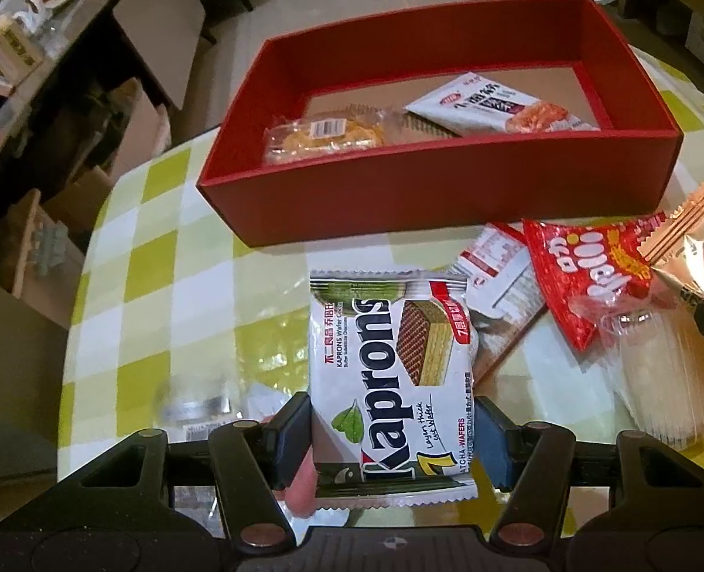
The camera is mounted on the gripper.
Which of the red box at (x=437, y=189) and the point at (x=437, y=431) is at the greater distance from the camera? -> Between the red box at (x=437, y=189) and the point at (x=437, y=431), the object deeper in the scene is the red box at (x=437, y=189).
Give me the depth of the point at (x=614, y=205). -> In this image, the depth of the point at (x=614, y=205) is roughly 22.4 centimeters.
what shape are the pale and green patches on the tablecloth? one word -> squares
I want the depth gap: how far behind the point at (x=649, y=188) is the point at (x=149, y=100)? -> The depth gap between the point at (x=649, y=188) and the farther point at (x=149, y=100) is 47.6 centimeters.
Checking: how far is the checked tabletop at (x=121, y=259) from my camera right now? -> From the viewpoint of this photo, the checked tabletop at (x=121, y=259) is 35.0 centimeters away.
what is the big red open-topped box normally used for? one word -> storage
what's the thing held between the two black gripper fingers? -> a packet of kaprons wafers
